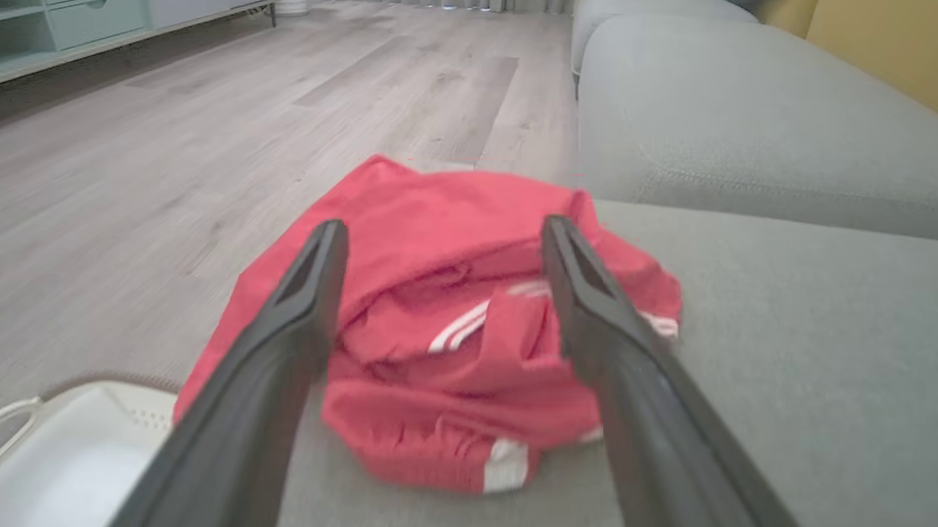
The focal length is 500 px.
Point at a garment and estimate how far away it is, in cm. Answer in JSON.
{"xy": [456, 397], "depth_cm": 22.4}
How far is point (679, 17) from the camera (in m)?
1.390
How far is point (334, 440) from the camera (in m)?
0.258
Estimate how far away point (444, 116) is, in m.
1.699
